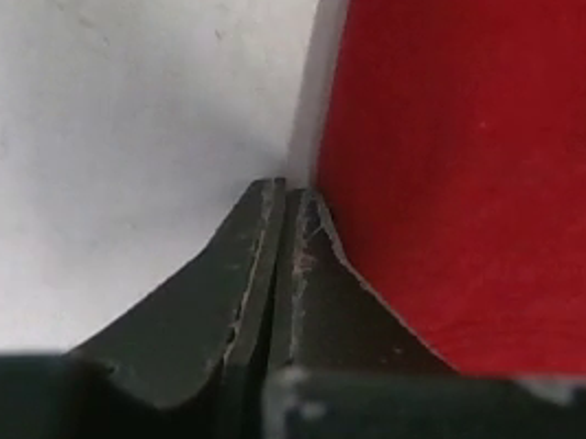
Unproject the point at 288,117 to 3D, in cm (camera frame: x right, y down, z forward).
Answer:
(-0.1, -1.7, 14.3)

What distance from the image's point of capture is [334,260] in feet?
0.35

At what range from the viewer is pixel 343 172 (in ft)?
0.47

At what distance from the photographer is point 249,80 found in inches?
5.39

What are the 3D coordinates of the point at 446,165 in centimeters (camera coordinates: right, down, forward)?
(2.6, -0.9, 14.3)

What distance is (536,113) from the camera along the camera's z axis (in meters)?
0.14

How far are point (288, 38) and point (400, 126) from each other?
2.3 cm

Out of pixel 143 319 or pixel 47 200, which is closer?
pixel 143 319

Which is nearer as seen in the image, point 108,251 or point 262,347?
point 262,347

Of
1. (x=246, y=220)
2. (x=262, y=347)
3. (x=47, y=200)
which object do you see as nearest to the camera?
(x=262, y=347)

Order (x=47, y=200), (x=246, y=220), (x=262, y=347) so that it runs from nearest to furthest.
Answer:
(x=262, y=347) < (x=246, y=220) < (x=47, y=200)

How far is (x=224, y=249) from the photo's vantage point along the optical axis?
0.11 meters

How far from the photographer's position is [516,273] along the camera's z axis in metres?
0.16

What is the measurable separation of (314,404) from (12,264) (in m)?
0.13

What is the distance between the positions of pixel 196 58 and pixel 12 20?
28mm

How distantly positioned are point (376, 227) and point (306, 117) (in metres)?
0.02

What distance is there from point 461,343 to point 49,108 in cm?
9.2

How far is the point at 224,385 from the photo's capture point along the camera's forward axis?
0.07 m

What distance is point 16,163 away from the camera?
0.14 m

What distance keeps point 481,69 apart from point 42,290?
86 mm

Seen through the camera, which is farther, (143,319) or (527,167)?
(527,167)

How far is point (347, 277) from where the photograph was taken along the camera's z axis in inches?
4.03

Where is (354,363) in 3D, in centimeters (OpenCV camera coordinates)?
(0.6, 1.2, 7.9)
